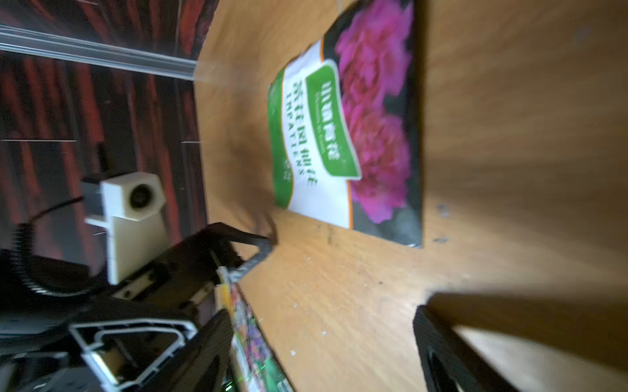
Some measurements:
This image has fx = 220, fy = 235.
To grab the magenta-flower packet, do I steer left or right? right
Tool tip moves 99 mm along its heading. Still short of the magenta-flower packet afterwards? nope
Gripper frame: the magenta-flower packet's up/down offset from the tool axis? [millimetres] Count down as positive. -73
